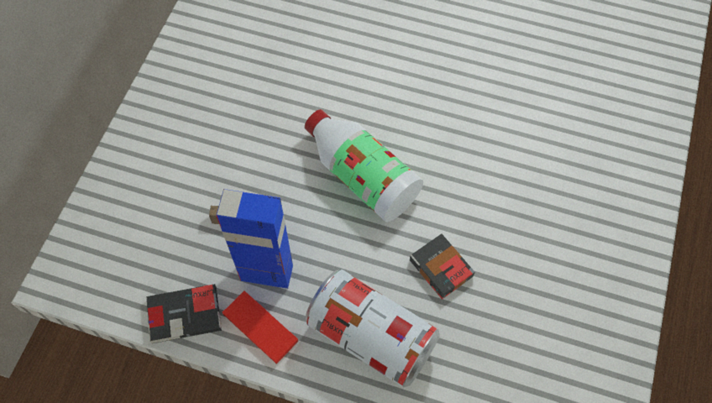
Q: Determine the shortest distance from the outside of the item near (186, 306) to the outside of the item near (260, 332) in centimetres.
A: 0.3 centimeters.
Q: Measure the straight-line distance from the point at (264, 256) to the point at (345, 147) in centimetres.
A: 16.0 centimeters.
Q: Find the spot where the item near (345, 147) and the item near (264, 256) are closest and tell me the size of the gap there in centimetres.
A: 10.0 centimeters.
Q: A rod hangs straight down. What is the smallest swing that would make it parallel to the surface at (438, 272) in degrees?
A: 90°.
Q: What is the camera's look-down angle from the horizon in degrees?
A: 64°.
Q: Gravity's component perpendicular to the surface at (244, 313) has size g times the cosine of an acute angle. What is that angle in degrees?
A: 0°.
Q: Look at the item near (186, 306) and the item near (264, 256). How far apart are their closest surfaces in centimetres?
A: 2.6 centimeters.
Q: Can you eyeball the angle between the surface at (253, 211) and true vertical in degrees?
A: 90°.
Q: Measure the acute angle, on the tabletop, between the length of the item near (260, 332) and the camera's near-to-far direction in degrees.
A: 49°.
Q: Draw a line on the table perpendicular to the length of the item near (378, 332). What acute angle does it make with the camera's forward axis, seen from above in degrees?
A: 33°.
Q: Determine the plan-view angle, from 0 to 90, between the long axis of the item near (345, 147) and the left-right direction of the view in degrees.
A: 46°.
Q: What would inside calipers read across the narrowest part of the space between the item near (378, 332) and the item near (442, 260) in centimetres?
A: 4.4 centimeters.
